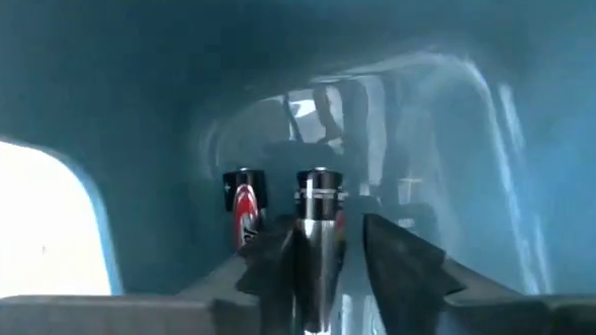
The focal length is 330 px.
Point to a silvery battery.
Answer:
(318, 240)

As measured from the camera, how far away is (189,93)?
107 mm

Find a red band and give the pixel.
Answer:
(243,206)

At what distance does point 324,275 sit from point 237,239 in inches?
1.19

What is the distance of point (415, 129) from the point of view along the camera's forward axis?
0.115 m

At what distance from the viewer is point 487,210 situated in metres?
0.115

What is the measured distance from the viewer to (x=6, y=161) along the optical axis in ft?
0.368

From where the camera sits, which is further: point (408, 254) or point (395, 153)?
point (395, 153)

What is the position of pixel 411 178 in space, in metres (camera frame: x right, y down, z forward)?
(0.040, 0.004, 0.114)

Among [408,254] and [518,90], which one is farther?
[518,90]

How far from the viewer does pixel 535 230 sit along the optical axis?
0.114m

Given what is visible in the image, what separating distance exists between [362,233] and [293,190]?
0.027 metres

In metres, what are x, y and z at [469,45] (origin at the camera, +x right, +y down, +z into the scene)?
(0.059, -0.042, 0.112)

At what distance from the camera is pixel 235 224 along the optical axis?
0.340 ft

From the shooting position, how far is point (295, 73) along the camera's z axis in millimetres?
112

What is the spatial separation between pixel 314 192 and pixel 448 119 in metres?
0.059

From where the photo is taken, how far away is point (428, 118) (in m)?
0.115

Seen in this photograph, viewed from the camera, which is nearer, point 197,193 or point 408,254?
point 408,254

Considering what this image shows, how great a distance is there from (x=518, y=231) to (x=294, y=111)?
0.090 meters
